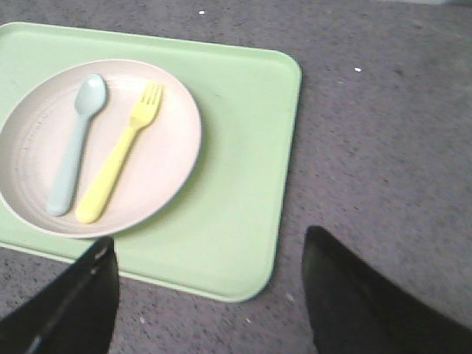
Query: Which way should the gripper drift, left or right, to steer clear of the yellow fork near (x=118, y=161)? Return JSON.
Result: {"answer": "right"}
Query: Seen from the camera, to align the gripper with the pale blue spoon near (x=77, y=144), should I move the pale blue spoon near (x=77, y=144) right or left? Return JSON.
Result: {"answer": "right"}
